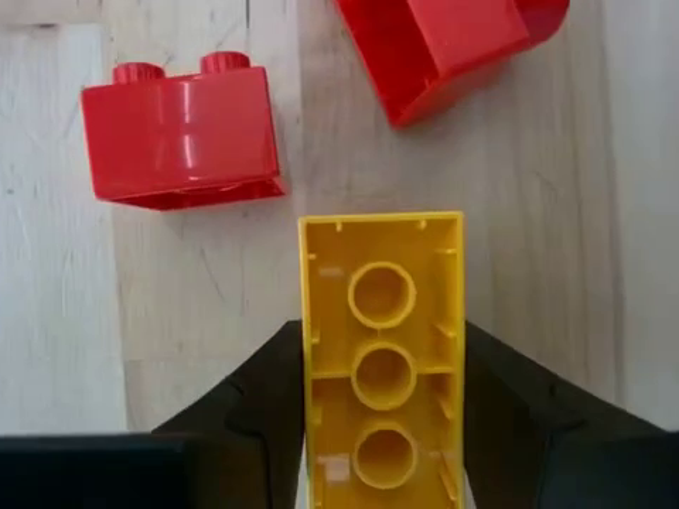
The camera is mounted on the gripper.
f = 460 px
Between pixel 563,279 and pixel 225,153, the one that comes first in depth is pixel 225,153.
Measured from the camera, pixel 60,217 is 10.6cm away.
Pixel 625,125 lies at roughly 11.2cm from the camera.
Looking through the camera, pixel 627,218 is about 11.3cm away.
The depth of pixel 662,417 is 11.6cm.
